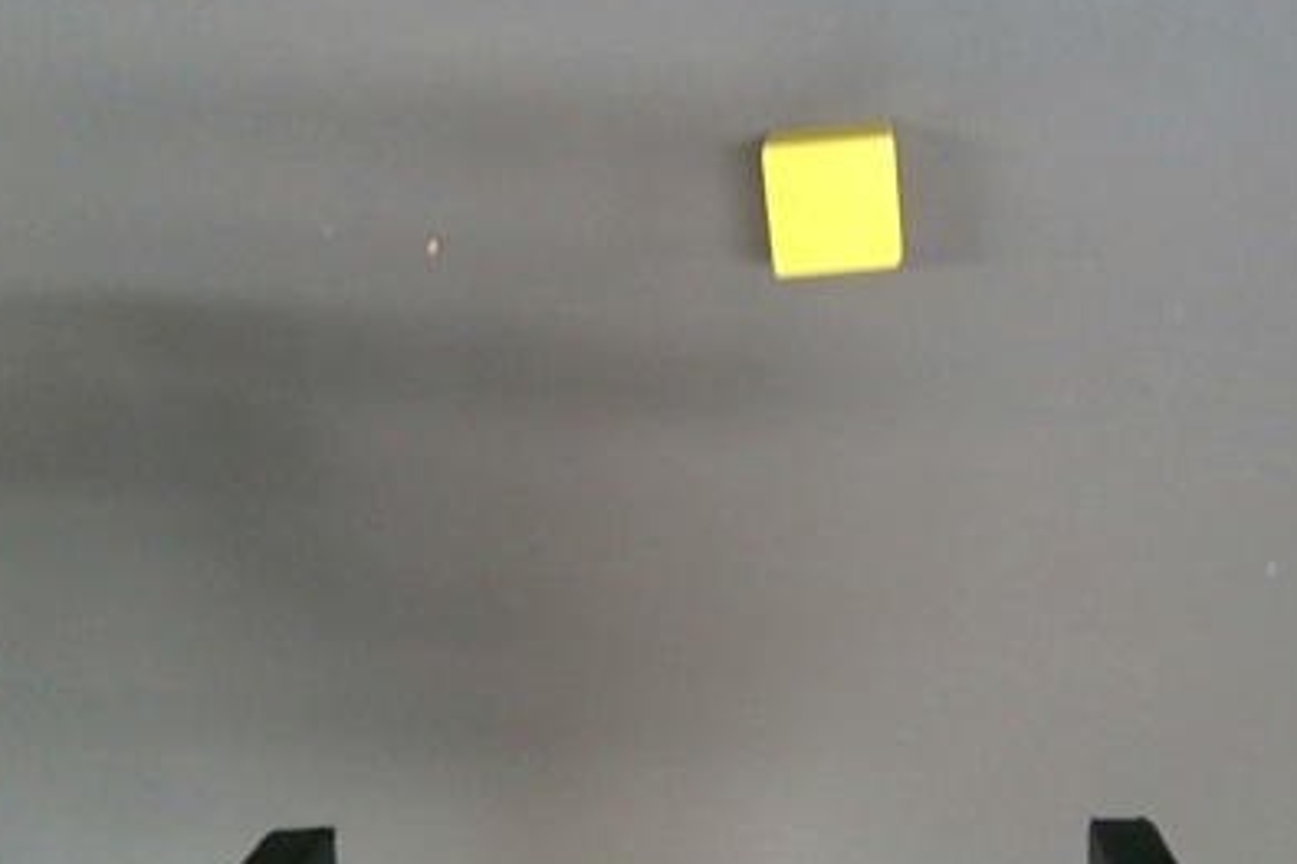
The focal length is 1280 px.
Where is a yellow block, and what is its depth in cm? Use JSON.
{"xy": [829, 208], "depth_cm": 47.8}
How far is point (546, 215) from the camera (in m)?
0.529
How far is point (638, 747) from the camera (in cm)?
60.9
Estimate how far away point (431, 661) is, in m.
0.599
